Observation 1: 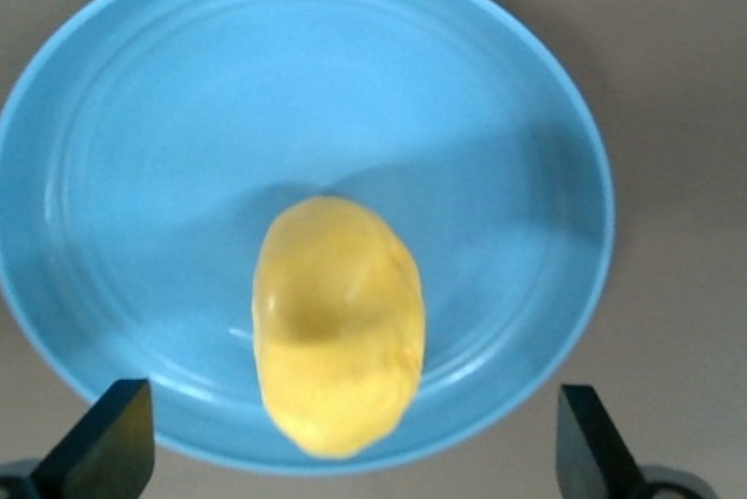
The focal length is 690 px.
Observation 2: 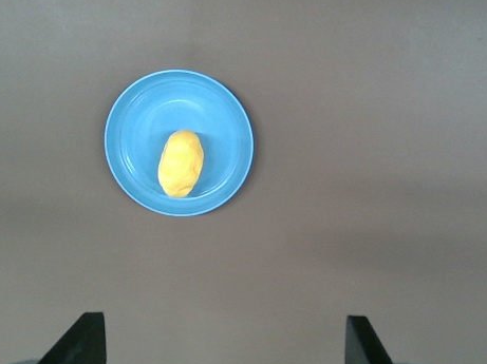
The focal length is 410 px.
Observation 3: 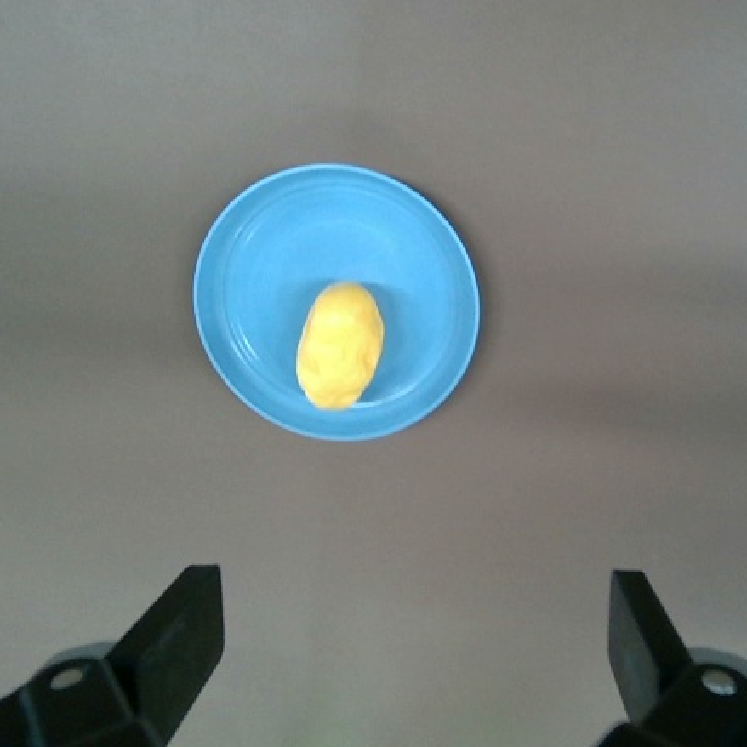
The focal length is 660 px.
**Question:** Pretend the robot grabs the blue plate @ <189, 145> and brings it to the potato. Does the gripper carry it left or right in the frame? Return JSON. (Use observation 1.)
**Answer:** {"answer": "right"}

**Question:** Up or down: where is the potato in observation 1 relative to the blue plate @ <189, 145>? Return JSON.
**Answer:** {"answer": "down"}

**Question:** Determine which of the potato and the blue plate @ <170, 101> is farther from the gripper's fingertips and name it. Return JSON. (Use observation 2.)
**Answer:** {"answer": "blue plate"}

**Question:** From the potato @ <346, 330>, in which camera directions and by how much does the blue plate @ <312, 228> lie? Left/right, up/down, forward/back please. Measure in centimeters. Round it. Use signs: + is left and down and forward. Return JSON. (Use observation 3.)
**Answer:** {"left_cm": 3, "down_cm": -7, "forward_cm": 3}

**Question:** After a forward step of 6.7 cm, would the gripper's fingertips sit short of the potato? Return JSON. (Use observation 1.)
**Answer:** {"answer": false}

